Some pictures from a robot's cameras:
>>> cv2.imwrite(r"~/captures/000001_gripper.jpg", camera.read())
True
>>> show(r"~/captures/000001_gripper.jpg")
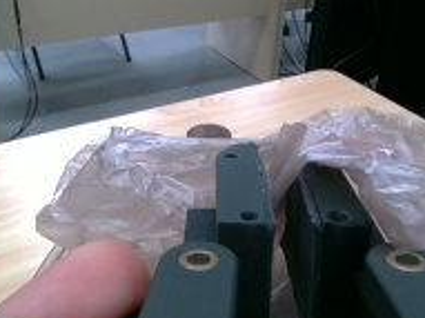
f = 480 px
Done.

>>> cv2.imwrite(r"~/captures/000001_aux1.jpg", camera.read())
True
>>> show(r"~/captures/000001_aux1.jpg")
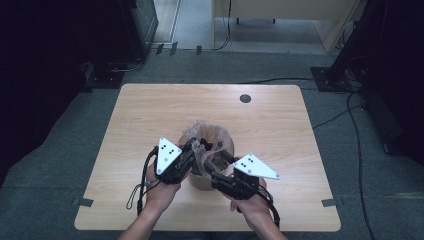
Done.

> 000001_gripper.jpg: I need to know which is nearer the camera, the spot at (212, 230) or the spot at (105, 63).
the spot at (212, 230)
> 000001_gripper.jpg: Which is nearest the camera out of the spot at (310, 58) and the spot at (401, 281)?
the spot at (401, 281)
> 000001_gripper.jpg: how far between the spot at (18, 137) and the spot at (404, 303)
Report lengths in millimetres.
1779 mm
